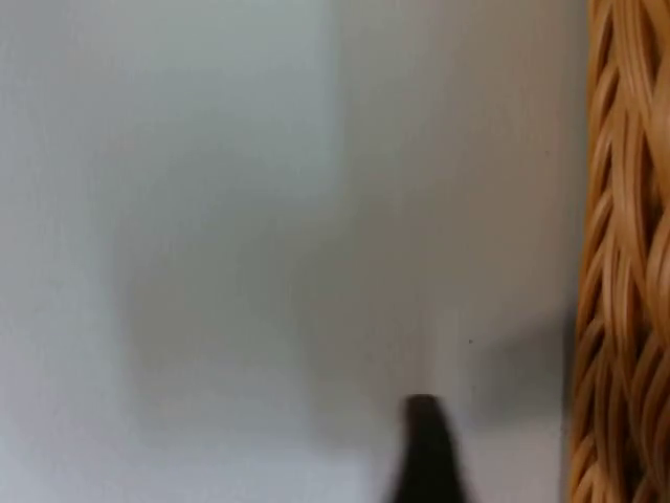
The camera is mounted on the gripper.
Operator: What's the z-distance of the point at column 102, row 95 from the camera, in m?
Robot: approximately 0.107 metres
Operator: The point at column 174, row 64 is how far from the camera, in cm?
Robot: approximately 10.9 centimetres
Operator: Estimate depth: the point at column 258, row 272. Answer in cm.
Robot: approximately 12.2 centimetres
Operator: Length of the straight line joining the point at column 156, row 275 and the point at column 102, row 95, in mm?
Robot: approximately 32 millimetres
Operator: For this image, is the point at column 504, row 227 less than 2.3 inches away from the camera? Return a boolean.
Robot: false
